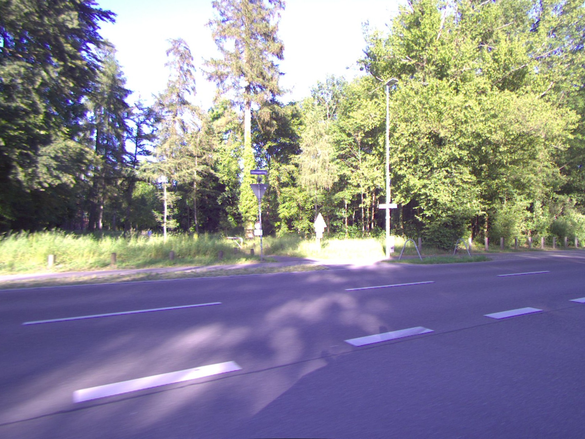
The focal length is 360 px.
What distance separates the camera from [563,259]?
16.6 meters

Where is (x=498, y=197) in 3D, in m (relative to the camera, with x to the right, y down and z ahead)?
(17.65, -1.86, 30.81)

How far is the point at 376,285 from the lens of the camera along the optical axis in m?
8.76

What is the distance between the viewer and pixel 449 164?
64.1ft

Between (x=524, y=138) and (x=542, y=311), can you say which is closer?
(x=542, y=311)

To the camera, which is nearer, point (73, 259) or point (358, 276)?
point (358, 276)

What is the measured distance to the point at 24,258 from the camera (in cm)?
1219

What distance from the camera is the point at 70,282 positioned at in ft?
27.1

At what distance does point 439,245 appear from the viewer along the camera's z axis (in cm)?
2112

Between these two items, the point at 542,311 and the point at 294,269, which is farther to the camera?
the point at 294,269

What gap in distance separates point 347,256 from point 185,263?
7.60 meters

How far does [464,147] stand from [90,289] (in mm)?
18519

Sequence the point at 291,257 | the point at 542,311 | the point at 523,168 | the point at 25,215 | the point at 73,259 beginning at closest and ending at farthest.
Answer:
the point at 542,311 < the point at 73,259 < the point at 291,257 < the point at 523,168 < the point at 25,215

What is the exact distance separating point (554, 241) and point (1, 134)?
1450 inches

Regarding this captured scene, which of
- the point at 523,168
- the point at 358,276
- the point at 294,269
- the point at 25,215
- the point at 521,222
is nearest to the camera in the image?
the point at 358,276

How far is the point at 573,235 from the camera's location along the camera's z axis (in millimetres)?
28758

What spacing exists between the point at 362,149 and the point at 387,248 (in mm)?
14001

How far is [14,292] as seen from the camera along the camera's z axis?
713 centimetres

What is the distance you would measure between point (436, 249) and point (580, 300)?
13.6m

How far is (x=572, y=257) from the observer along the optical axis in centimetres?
1734

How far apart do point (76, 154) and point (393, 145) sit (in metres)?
16.3

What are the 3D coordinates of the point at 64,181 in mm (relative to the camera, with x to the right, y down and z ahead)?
(-10512, -1670, 16614)

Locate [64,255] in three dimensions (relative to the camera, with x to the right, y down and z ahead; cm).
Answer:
(-791, 120, 1251)
